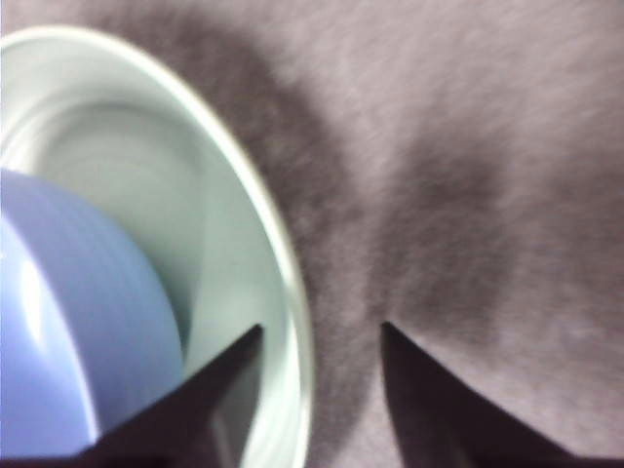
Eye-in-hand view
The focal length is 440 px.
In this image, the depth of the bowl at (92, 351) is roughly 0.095 m.
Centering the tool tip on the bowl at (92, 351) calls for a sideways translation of 0.050 m to the left.
